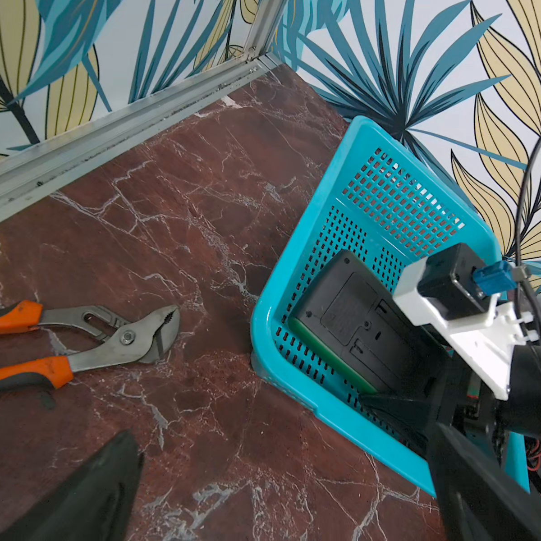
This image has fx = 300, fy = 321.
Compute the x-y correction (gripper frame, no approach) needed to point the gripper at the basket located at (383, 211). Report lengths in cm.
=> right by 13.8 cm and down by 3.6 cm
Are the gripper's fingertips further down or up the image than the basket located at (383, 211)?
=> down
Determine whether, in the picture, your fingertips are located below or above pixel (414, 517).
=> above
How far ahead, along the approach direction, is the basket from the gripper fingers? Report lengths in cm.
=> 34.9 cm
